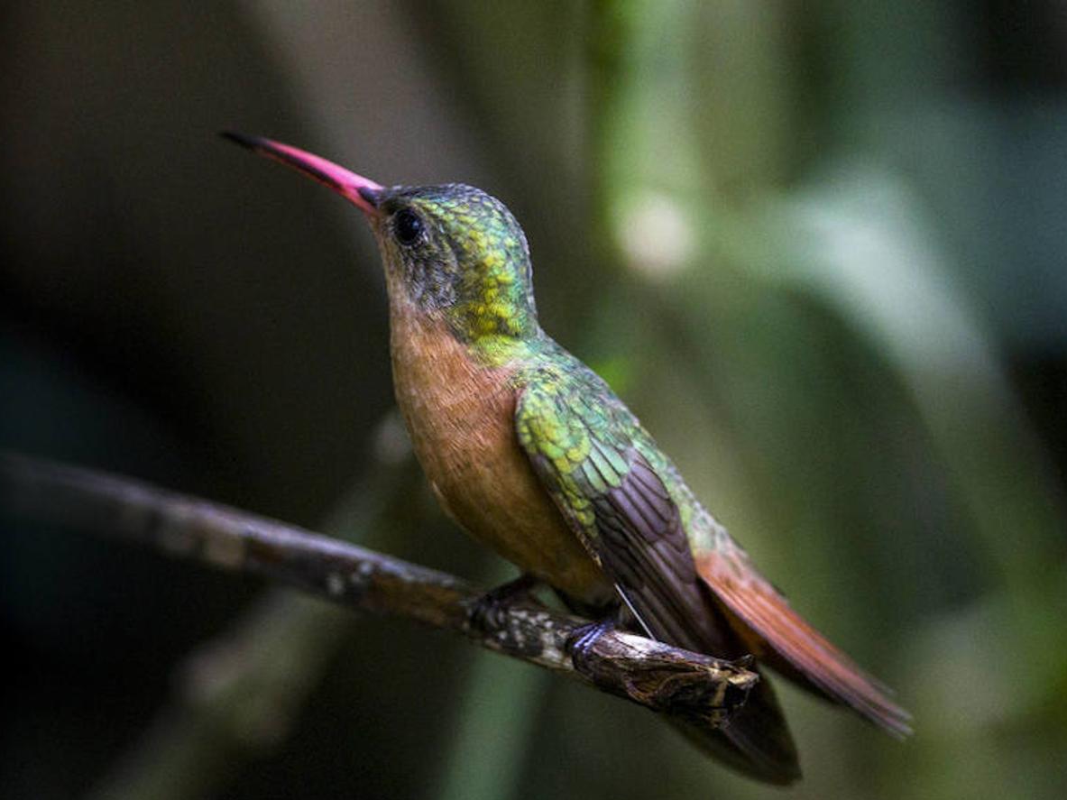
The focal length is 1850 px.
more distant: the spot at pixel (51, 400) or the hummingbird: the spot at pixel (51, 400)
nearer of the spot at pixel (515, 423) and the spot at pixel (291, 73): the spot at pixel (515, 423)
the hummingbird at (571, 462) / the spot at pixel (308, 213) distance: 3.6 in
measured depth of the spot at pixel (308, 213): 11.4 in
